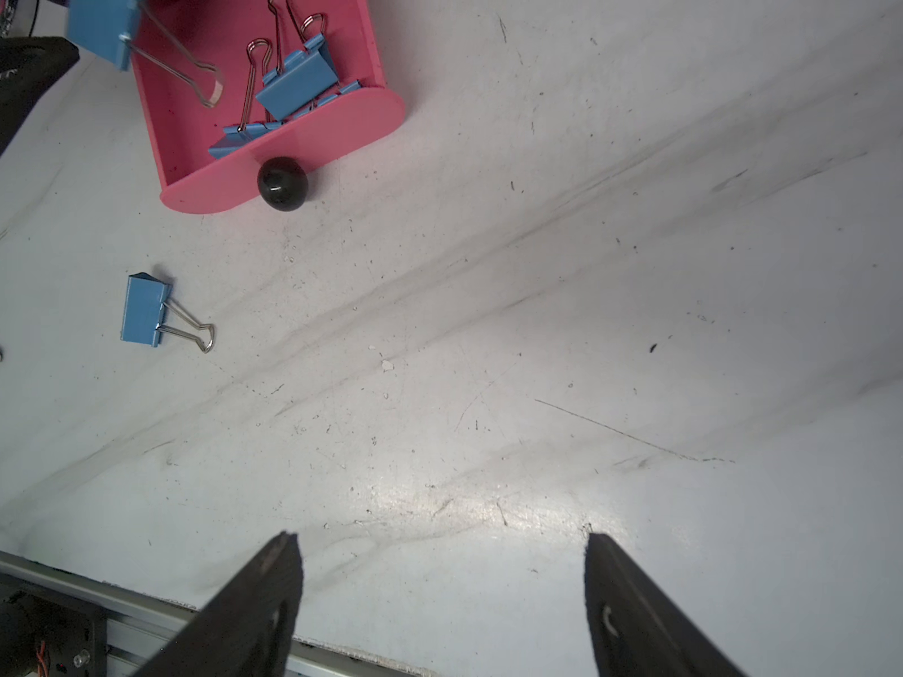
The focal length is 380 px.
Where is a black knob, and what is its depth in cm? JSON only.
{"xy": [281, 177], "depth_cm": 23.4}
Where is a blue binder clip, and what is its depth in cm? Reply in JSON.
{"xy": [149, 302], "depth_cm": 29.6}
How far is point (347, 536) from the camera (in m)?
0.25
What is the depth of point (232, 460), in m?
0.28
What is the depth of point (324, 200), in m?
0.26
